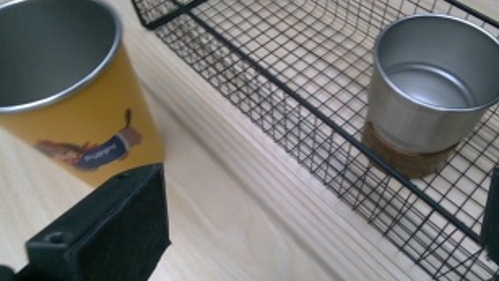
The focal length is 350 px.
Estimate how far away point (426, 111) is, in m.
0.185
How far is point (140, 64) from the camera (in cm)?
32.3
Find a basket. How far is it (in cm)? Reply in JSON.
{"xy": [270, 21], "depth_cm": 35.2}
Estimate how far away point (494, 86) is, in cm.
20.7
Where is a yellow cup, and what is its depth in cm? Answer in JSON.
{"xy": [39, 72], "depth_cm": 21.6}
